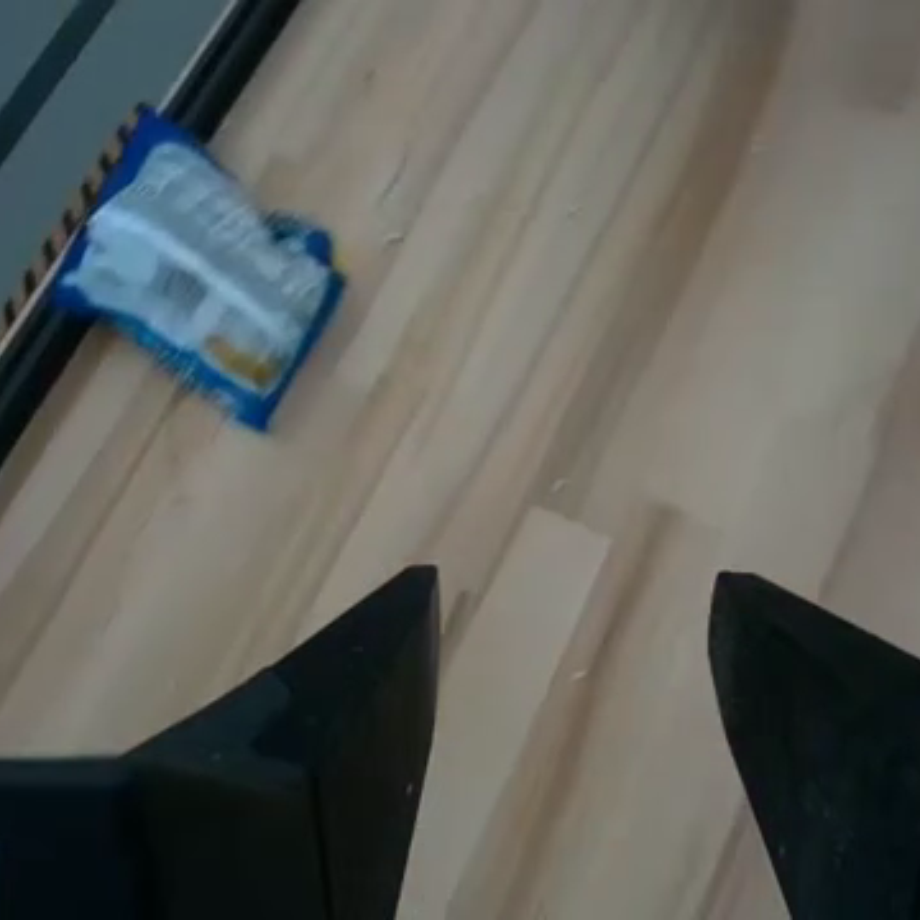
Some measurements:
> the 3d offset from hand to the packet at (208, 272) in hand frame
a) 153 mm left / 10 mm up / 295 mm forward
b) 153 mm right / 10 mm up / 295 mm forward
a) 153 mm left / 10 mm up / 295 mm forward
